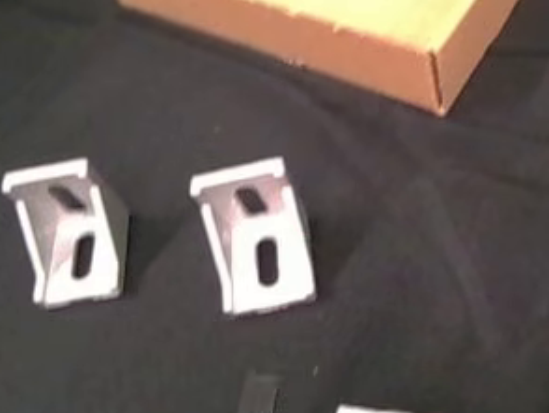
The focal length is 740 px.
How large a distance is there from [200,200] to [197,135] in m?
0.071

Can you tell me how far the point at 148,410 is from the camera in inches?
11.06

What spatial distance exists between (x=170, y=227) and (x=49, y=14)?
17.0 cm

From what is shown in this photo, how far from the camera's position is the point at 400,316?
10.69 inches

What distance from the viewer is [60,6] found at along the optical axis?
0.419 m

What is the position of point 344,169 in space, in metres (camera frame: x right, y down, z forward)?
(0.030, -0.016, 0.311)

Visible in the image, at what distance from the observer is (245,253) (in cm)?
29.5

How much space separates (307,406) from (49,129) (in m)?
0.192

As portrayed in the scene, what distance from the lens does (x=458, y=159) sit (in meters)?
0.298

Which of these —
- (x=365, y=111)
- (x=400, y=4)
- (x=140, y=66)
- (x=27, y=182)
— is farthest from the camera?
(x=140, y=66)

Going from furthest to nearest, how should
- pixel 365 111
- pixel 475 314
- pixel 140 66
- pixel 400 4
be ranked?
pixel 140 66
pixel 400 4
pixel 365 111
pixel 475 314

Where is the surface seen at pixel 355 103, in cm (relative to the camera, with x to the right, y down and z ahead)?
(3.7, -4.6, 32.8)

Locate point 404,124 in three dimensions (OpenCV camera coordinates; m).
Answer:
(0.057, -0.036, 0.315)

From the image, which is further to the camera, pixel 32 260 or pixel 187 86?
pixel 187 86

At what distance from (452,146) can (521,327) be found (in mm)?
84

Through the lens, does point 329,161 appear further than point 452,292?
Yes

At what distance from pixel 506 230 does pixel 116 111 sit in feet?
0.639

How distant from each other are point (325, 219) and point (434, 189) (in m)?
0.046

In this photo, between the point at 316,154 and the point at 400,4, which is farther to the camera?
the point at 400,4

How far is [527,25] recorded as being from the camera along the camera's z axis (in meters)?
0.325

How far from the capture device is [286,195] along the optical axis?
277 millimetres

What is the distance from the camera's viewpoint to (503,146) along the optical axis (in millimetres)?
296

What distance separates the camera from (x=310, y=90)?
33.8 centimetres
